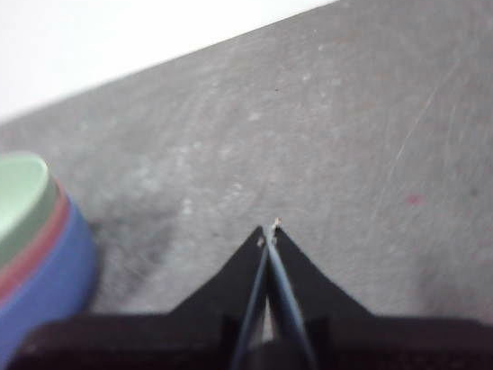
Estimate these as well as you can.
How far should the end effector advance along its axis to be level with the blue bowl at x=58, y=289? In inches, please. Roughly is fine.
4 inches
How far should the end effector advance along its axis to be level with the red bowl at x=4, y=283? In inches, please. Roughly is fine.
3 inches
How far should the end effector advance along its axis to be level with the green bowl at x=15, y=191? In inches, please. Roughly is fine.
8 inches
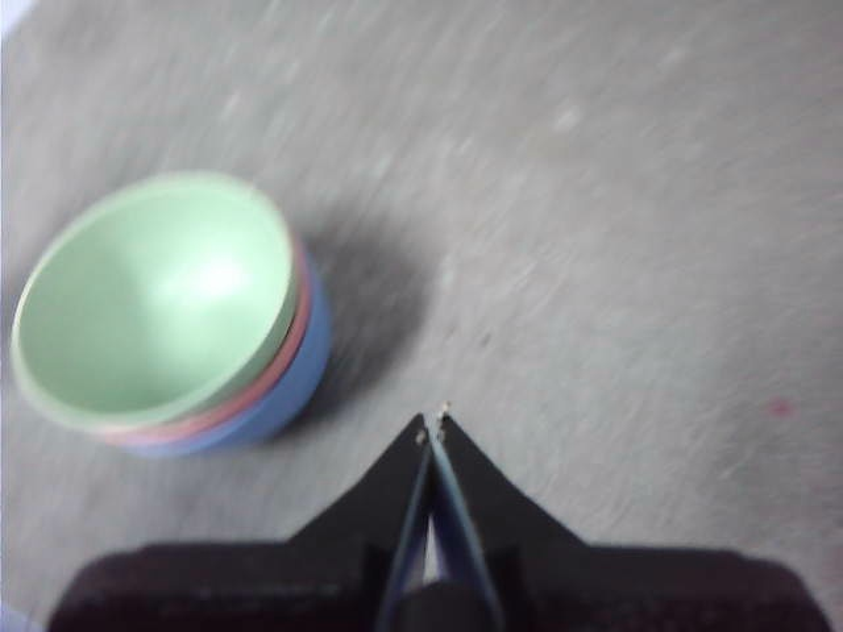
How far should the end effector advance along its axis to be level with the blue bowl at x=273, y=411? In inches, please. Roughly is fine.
6 inches
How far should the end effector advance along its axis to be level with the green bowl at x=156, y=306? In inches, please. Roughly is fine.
9 inches
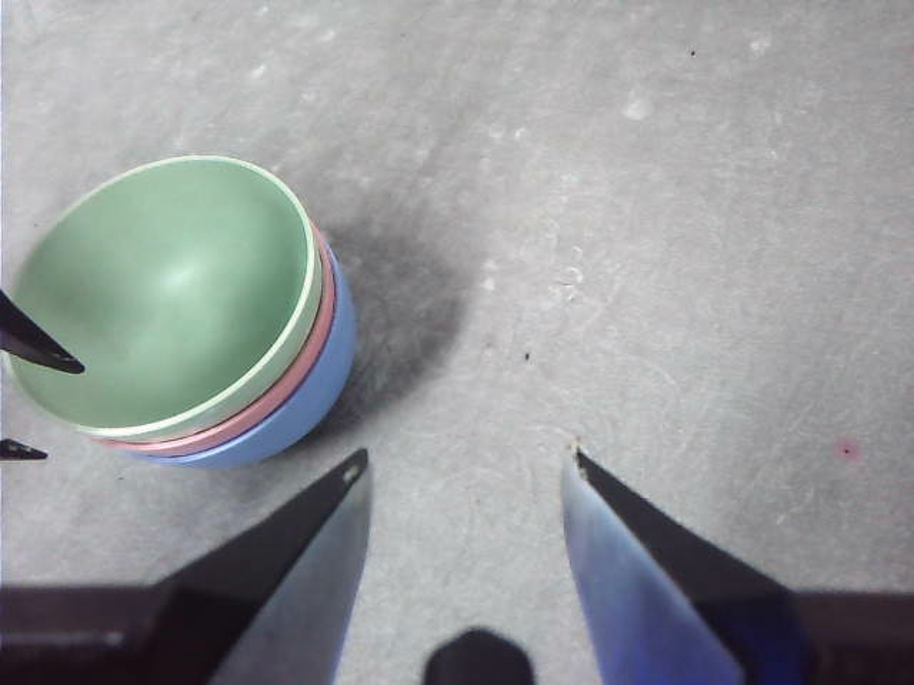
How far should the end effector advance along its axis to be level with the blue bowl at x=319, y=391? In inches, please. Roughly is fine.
7 inches
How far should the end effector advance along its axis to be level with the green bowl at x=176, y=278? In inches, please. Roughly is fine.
10 inches
